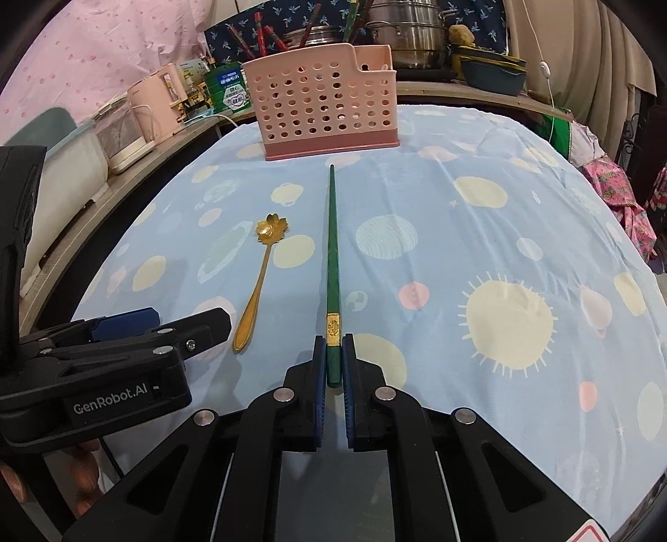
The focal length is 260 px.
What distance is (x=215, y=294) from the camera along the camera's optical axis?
17.7cm

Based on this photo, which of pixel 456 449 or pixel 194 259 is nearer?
pixel 456 449

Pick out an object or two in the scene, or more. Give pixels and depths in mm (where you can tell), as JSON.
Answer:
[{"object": "blue spotted tablecloth", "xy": [480, 259], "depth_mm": 158}, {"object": "gold band", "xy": [333, 329]}, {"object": "pink perforated plastic utensil holder", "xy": [321, 104], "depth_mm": 259}]

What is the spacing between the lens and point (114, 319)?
0.124 metres

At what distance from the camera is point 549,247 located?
152 millimetres

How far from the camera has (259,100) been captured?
25.7 centimetres

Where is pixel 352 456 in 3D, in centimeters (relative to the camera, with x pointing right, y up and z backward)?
(0.8, -8.1, -9.9)

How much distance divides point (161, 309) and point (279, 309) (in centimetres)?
10.9

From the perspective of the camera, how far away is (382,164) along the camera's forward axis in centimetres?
25.5

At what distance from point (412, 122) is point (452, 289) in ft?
1.139

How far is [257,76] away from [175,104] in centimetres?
58.8

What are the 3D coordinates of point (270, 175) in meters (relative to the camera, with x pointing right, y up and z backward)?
(-0.077, 0.125, -0.285)

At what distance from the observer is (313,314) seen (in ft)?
0.503

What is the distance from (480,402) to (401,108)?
531mm

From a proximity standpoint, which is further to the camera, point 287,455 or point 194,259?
point 194,259

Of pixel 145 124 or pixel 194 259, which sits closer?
pixel 194 259

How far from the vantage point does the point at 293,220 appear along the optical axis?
217mm

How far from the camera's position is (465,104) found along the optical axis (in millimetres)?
525
